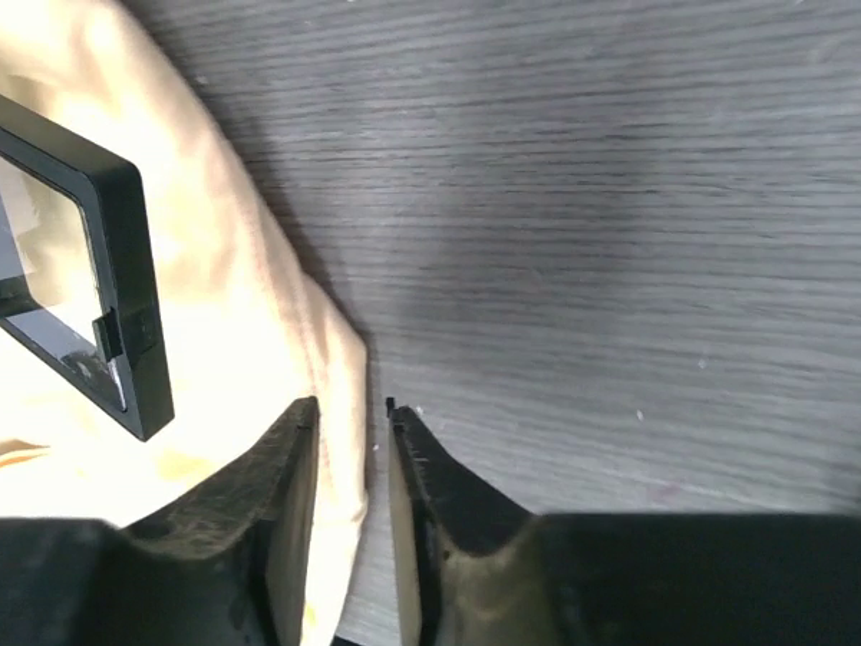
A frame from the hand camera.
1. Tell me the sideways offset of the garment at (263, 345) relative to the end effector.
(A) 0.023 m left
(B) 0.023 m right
A
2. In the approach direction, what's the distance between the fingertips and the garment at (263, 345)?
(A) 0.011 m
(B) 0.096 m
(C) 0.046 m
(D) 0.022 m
D
